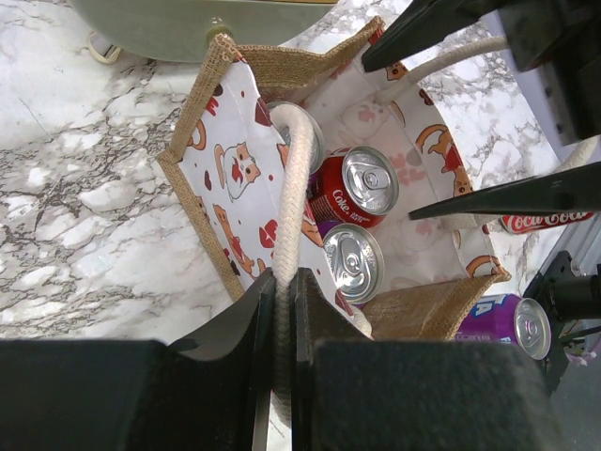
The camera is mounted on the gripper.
Prompt: Estimate how far from the lens point x=479, y=99 is. Use a full sentence.
Response: From the lens, point x=479, y=99 is about 601 millimetres away.

Prompt: Find the depth of point x=17, y=196. Use a full sentence.
Response: In this image, the depth of point x=17, y=196 is roughly 253 millimetres.

Prompt: Taking 800 millimetres as the threshold, is point x=478, y=179 beyond it from the camera? (yes/no)
Response: no

Prompt: Which one's nearer, point x=331, y=144 or point x=84, y=314? Use a full sentence.
Response: Comparing point x=331, y=144 and point x=84, y=314, the smaller distance from the camera belongs to point x=84, y=314.

Prompt: In three-dimensional space, how far apart are point x=300, y=209 and point x=331, y=144? Use a full sentence.
Response: The distance from point x=300, y=209 to point x=331, y=144 is 214 millimetres.

Prompt: What's the range from the camera to point x=157, y=115? Use a full sentence.
Response: The range from the camera to point x=157, y=115 is 318 millimetres.

Prompt: how about point x=300, y=209, is it farther than 200 millimetres from the camera
(yes/no)
Response: no

